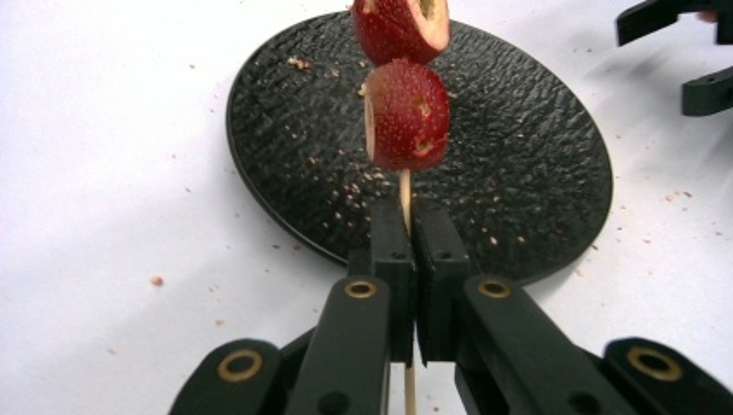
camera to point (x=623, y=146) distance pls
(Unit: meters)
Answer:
~0.251 meters
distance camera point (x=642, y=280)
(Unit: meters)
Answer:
~0.190 meters
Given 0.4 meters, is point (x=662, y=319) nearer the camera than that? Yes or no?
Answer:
Yes
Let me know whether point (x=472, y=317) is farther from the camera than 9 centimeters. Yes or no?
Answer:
No
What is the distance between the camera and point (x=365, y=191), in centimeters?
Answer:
~18.4 centimeters
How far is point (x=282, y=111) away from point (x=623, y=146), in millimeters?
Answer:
~224 millimeters
